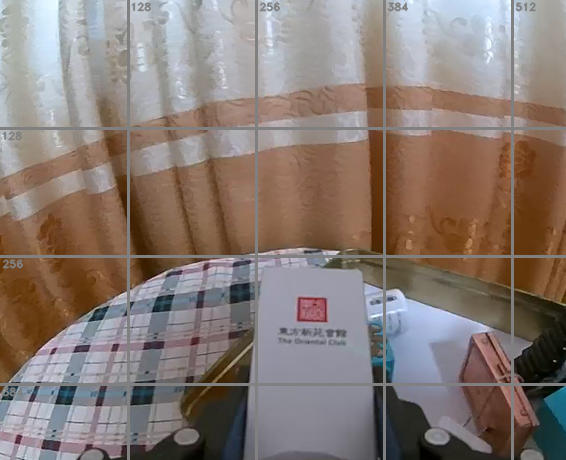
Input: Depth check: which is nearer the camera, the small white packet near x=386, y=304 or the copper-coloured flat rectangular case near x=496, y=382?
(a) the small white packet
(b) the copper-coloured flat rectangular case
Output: (b) the copper-coloured flat rectangular case
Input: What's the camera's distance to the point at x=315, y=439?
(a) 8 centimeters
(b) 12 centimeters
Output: (a) 8 centimeters
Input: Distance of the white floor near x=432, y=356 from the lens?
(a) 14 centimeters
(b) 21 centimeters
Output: (b) 21 centimeters
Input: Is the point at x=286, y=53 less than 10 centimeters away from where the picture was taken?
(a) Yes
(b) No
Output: (b) No
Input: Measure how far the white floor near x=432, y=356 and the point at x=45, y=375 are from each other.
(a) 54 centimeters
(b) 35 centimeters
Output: (b) 35 centimeters
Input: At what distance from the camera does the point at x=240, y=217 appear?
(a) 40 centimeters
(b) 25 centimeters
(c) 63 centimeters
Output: (a) 40 centimeters
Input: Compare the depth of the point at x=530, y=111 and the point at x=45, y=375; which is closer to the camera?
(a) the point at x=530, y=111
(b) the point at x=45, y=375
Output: (b) the point at x=45, y=375
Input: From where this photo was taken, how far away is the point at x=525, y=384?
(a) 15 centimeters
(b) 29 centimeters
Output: (a) 15 centimeters
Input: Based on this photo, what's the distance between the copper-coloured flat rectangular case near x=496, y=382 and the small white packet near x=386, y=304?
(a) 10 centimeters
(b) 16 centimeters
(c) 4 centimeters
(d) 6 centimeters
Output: (a) 10 centimeters
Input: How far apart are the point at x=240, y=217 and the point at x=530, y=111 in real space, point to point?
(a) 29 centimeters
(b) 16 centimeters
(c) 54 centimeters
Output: (c) 54 centimeters
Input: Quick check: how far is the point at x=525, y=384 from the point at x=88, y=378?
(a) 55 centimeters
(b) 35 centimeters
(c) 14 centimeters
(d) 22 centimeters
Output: (b) 35 centimeters
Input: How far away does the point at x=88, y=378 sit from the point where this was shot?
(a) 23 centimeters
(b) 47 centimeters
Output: (a) 23 centimeters
